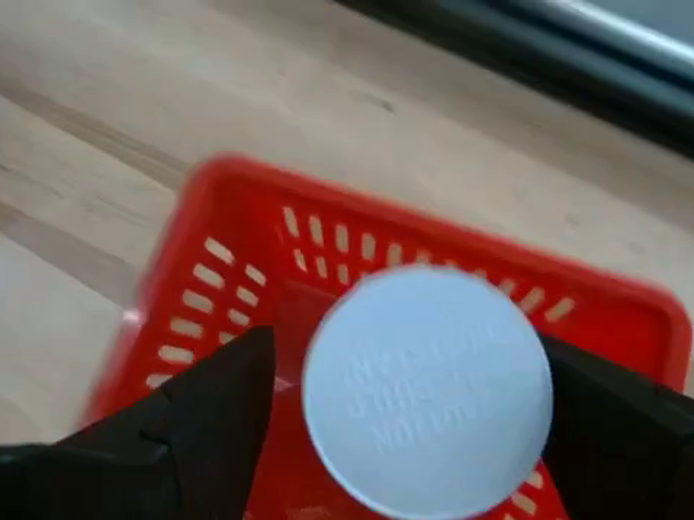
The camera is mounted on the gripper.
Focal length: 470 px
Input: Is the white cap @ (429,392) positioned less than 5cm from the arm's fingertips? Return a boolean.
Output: True
